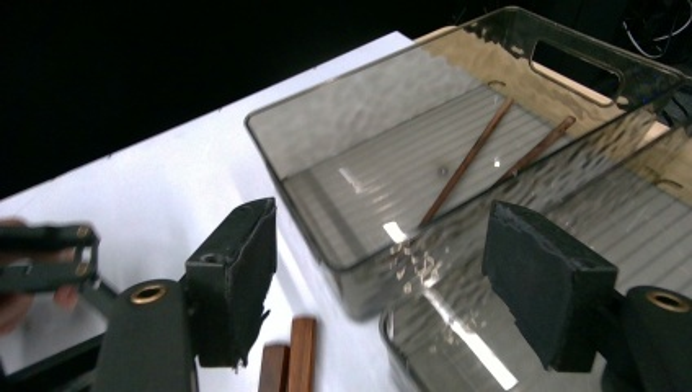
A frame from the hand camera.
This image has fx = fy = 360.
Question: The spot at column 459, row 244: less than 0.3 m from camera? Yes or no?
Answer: Yes

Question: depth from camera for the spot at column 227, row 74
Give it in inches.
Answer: That's 31.5 in.

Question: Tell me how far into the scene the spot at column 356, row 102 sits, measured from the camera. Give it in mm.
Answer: Its depth is about 305 mm.

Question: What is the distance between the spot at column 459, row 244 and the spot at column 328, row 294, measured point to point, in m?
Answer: roughly 0.096 m

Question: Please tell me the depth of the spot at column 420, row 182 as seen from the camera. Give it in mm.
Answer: About 297 mm from the camera.

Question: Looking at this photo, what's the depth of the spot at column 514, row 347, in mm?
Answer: About 208 mm.

